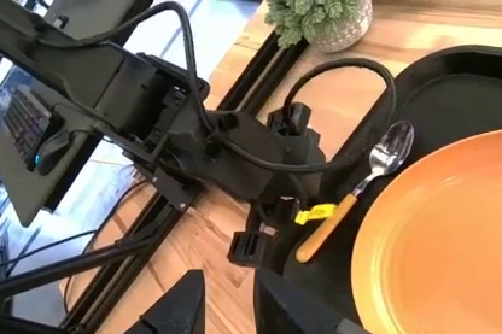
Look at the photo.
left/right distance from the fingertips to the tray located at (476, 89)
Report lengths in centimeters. Right by 28.8 centimeters.
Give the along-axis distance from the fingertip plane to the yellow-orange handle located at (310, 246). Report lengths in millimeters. 325 millimeters.
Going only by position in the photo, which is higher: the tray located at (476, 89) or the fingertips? The tray located at (476, 89).
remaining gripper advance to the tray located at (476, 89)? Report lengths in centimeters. 34.1 centimeters.
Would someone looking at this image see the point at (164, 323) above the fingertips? No.
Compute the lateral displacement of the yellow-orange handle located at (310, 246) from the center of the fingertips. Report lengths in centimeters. Right by 12.3 centimeters.
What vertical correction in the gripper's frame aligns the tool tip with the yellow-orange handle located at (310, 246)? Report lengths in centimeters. Down by 13.8 centimeters.
